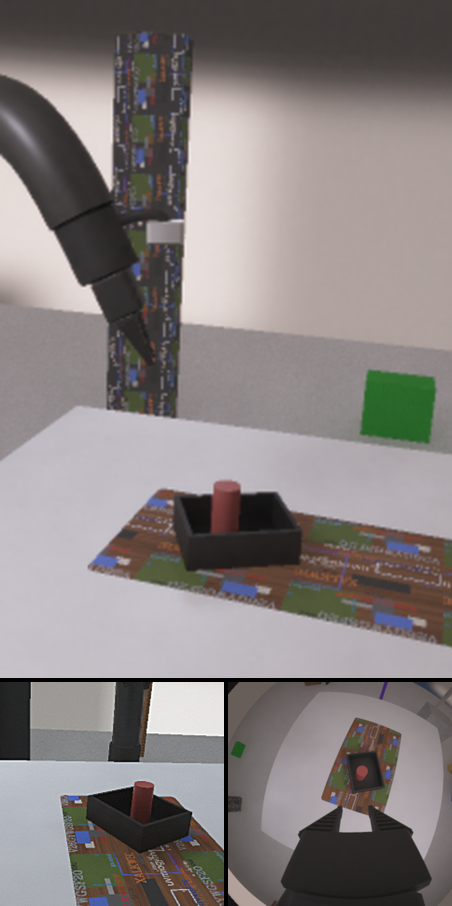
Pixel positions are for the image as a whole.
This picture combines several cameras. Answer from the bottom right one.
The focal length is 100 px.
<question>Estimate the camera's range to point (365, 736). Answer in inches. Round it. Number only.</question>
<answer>13</answer>
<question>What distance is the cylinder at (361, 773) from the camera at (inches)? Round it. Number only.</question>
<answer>10</answer>
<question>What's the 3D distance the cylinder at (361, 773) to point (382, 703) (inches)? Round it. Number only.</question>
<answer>18</answer>
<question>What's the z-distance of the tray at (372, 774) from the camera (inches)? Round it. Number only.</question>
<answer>13</answer>
